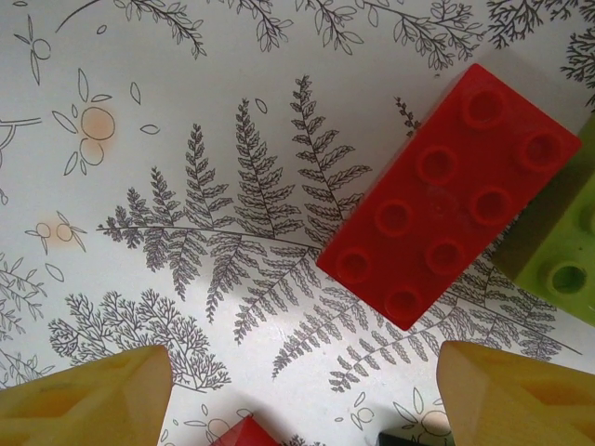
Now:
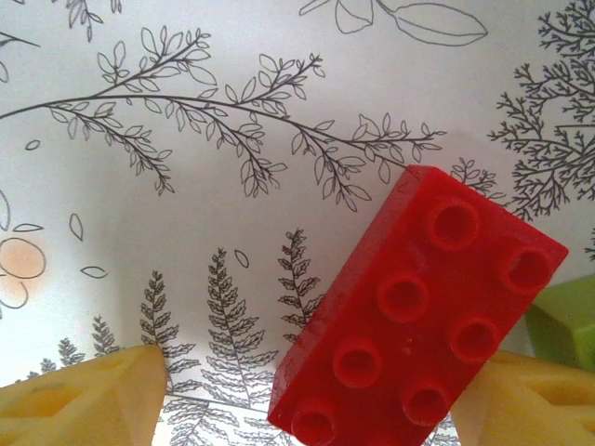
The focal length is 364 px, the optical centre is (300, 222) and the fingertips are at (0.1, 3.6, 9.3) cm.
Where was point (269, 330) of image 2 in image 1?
[286, 167]
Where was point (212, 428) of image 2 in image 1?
[245, 258]
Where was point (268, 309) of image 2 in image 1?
[284, 148]
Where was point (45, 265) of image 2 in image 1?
[114, 127]
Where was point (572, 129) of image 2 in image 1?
out of view
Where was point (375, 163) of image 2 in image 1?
[364, 9]
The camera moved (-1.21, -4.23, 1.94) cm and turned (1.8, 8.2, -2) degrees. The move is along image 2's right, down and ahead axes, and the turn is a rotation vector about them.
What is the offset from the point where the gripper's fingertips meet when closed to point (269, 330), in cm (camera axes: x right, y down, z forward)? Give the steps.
In image 1: (286, 167)
Lens distortion: small
Corrected for the turn = (286, 167) rotated by (-1.8, -8.2, 2) degrees = (235, 177)
Disparity in y = 177 − 330 = -153 px
Pixels from centre = 177 − 222 = -45 px
Depth = (focal length × move down − pixels from centre × move ahead) / disparity = (364 × (-4.23) − (-45) × 1.94) / (-153) = (-1539.72 − (-87.3)) / (-153) = -1452.42 / (-153) = 9.5 cm
Right of the camera = (x − centre x) × depth / focal length = (269 − 300) × 9.5 / 364 = -0.8 cm
Down from the camera = (y − centre y) × depth / focal length = (330 − 222) × 9.5 / 364 = 2.8 cm
Offset = (right, down, depth) − fingertips = (-0.8, 2.8, 9.5) − (0.1, 3.6, 9.3) = (-0.9, -0.8, 0.2) cm
Between the fingers? yes
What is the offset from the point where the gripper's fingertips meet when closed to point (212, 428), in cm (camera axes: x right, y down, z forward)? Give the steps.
In image 1: (245, 258)
Lens distortion: small
Corrected for the turn = (245, 258) rotated by (-1.8, -8.2, 2) degrees = (188, 268)
Disparity in y = 268 − 428 = -160 px
Pixels from centre = 268 − 222 = 46 px
Depth = (focal length × move down − pixels from centre × move ahead) / disparity = (364 × (-4.23) − 46 × 1.94) / (-160) = (-1539.72 − 89.24) / (-160) = -1628.96 / (-160) = 10.2 cm
Right of the camera = (x − centre x) × depth / focal length = (212 − 300) × 10.2 / 364 = -2.5 cm
Down from the camera = (y − centre y) × depth / focal length = (428 − 222) × 10.2 / 364 = 5.8 cm
Offset = (right, down, depth) − fingertips = (-2.5, 5.8, 10.2) − (0.1, 3.6, 9.3) = (-2.6, 2.2, 0.9) cm
Between the fingers? no
